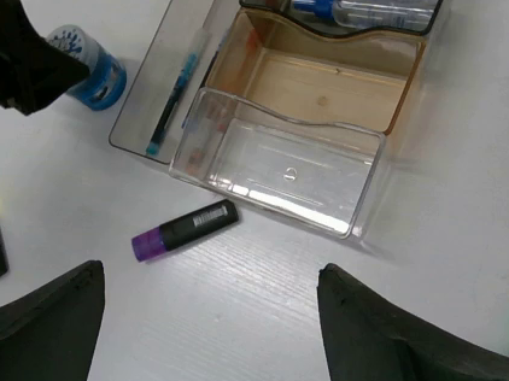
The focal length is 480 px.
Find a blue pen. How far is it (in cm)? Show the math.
Pixel: (202, 35)
Endpoints: (151, 155), (204, 29)
Size in pixels = sqrt((204 - 151)**2 + (155 - 29)**2) = 137 px
Real size ~ 14.4 cm
Distance from the camera = focal length * real size / size in pixels = 480 * 14.4 / 137 = 50.5 cm
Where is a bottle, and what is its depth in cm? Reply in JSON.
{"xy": [357, 10], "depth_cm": 40.8}
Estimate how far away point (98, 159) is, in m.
0.511
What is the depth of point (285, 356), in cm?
38.8
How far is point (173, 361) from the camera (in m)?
0.424
